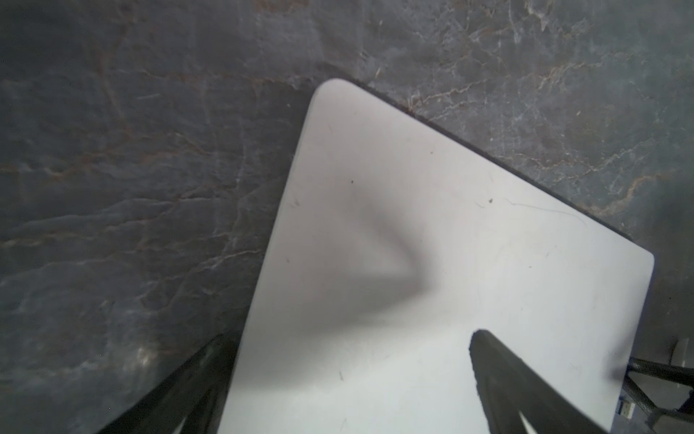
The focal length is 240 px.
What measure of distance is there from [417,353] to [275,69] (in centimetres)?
14.2

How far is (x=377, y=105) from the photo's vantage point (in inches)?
4.30

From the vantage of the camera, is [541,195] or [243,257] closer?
[243,257]

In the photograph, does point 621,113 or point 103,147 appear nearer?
point 103,147

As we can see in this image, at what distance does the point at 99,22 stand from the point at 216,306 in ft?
0.31

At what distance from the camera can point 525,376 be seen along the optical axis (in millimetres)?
70

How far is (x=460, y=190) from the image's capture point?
128 millimetres

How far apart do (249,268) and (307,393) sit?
0.194 ft

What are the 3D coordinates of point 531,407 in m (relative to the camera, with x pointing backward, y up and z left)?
(-0.065, -0.049, -0.048)

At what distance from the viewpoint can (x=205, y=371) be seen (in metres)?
0.08

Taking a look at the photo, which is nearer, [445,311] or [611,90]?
[445,311]

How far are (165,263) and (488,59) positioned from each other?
177 mm

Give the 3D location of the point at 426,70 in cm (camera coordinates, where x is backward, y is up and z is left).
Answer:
(-11.9, 6.4, -3.7)

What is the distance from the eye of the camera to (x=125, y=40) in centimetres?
7.7

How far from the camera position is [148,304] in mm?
85

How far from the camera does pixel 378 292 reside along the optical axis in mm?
115

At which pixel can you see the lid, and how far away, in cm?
(376, 225), 11.2 cm

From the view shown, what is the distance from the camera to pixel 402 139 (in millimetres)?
114
